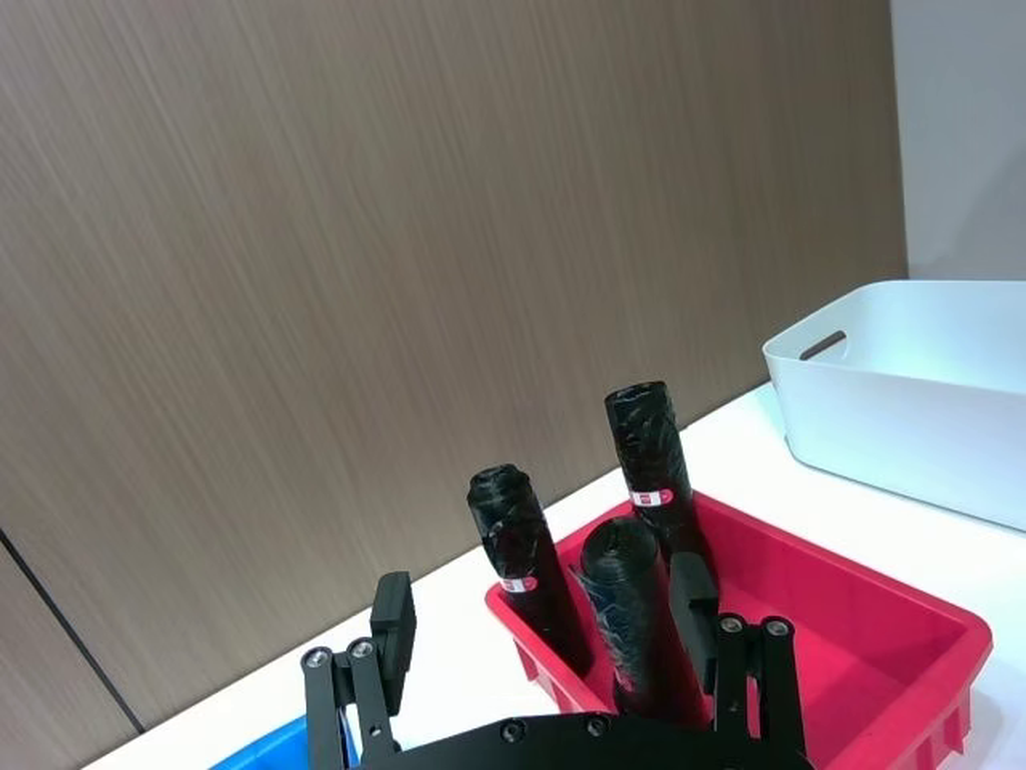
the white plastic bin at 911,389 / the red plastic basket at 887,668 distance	7.6 inches
